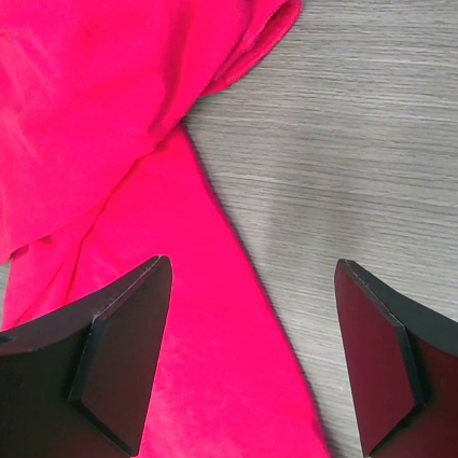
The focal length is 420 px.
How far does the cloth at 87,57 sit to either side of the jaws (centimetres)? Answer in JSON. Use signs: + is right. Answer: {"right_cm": -9.1}
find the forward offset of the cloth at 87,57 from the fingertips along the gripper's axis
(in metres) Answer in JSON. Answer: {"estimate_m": 0.131}
